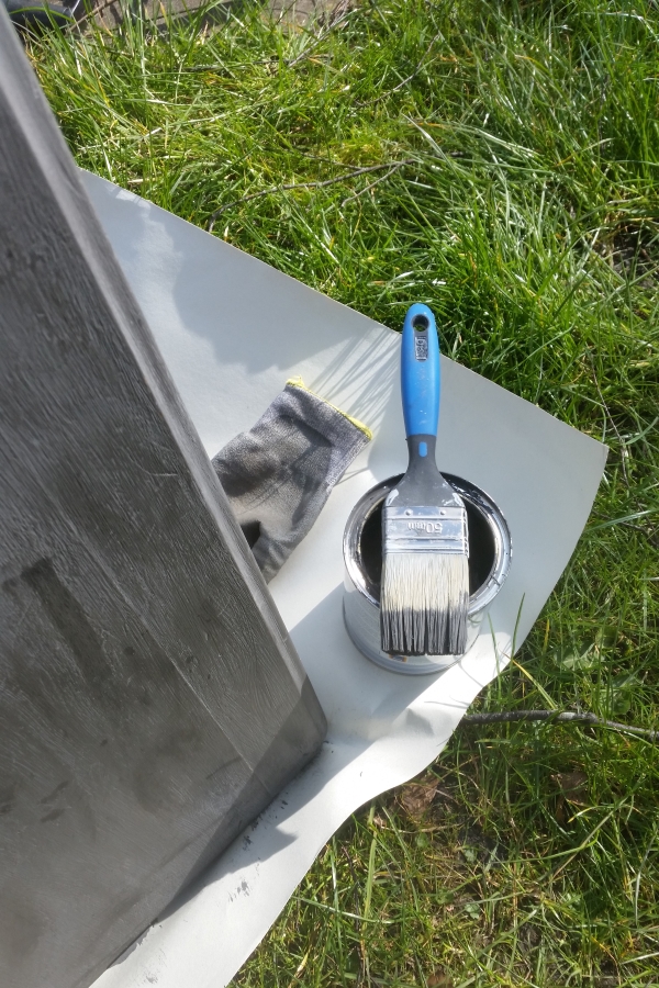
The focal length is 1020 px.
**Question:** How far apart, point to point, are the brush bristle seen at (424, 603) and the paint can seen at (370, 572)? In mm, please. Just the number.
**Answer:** 71

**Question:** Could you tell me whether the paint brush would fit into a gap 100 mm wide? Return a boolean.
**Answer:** True

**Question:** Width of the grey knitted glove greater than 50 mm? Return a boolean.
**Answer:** True

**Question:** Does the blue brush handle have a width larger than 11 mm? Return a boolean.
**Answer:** True

